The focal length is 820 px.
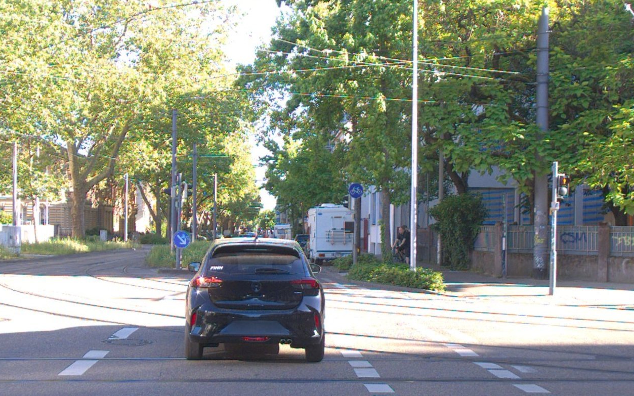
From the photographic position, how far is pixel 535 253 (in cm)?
2830

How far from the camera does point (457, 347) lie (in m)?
11.2

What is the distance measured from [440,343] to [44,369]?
5.36m

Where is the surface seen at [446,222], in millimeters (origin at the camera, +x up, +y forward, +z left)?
(-965, 33681, -5264)

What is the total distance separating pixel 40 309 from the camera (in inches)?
631

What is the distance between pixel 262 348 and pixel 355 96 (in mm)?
18682

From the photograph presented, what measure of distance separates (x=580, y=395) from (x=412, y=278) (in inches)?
645

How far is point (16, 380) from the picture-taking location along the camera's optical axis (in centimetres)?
848

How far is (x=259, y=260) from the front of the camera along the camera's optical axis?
9280 mm

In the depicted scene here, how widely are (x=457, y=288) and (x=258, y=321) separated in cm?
1567

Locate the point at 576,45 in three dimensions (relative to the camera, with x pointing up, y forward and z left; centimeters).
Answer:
(484, 2790, -864)

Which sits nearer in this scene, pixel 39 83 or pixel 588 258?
pixel 588 258

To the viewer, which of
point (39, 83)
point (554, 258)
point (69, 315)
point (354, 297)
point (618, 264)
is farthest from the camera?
point (39, 83)

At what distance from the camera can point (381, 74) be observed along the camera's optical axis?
89.8 feet

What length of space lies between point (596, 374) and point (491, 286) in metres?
14.7

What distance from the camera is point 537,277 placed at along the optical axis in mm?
26196

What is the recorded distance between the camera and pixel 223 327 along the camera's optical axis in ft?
28.9

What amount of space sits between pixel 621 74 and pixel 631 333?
14.8m

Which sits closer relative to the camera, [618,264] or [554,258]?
[554,258]

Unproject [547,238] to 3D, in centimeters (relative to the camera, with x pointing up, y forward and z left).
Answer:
(-130, 2752, -764)

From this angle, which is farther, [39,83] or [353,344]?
[39,83]

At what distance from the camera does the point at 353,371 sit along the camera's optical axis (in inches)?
359

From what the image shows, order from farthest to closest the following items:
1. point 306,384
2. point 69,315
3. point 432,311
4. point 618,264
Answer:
1. point 618,264
2. point 432,311
3. point 69,315
4. point 306,384
